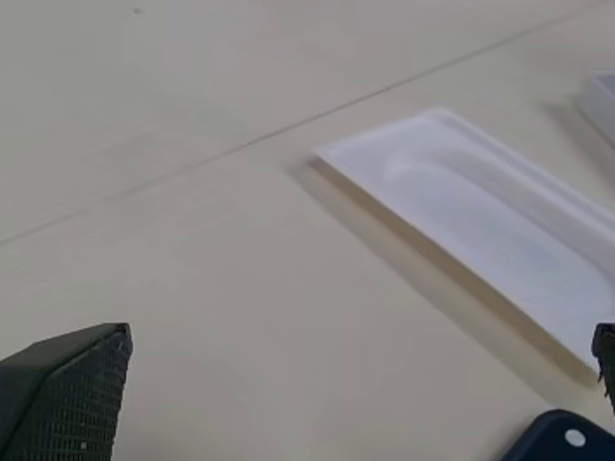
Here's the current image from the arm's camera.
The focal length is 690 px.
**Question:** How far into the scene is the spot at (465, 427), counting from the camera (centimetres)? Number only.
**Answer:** 20.6

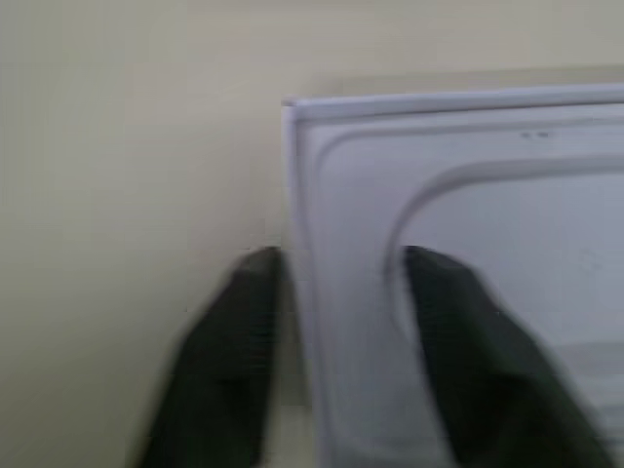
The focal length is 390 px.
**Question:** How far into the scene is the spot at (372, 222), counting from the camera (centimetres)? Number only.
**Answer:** 10.1

